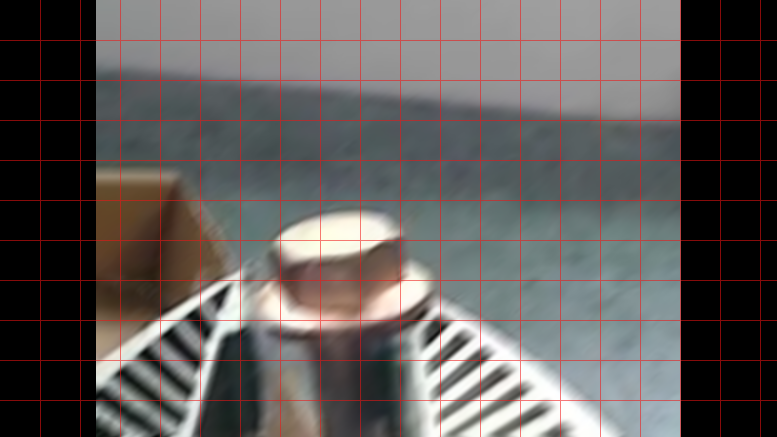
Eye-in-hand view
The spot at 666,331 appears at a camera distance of 19 inches.
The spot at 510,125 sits 24 inches from the camera.
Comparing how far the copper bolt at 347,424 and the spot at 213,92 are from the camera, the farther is the spot at 213,92.
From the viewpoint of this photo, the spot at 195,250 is 14 inches away.
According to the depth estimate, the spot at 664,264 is 21 inches from the camera.
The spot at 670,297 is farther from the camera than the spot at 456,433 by 16 inches.
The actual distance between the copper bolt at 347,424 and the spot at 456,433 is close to 1 inch.
